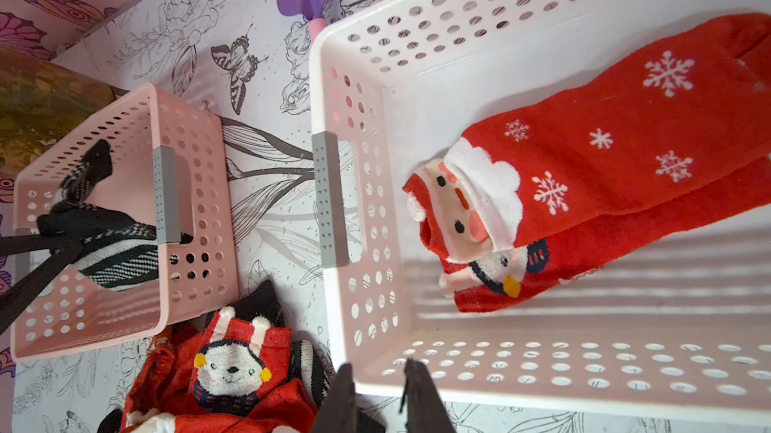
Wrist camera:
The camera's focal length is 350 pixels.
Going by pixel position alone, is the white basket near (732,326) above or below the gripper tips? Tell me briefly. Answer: The white basket near (732,326) appears above the gripper tips in the photo.
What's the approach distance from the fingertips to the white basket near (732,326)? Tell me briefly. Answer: It's 7.3 centimetres.
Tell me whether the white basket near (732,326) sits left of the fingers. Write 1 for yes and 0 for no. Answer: 0
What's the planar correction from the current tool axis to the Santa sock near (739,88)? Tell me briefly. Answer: It's 17.3 centimetres to the right and 5.1 centimetres up.
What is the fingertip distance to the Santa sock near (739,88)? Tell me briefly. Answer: approx 21.1 centimetres
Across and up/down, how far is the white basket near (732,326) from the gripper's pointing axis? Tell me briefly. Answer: It's 18.5 centimetres to the right and 5.7 centimetres down.
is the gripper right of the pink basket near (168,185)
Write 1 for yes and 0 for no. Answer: 1
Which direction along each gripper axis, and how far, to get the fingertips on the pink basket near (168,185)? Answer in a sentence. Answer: It's 18.2 centimetres to the left, 4.6 centimetres down and 20.4 centimetres forward in the gripper's frame.
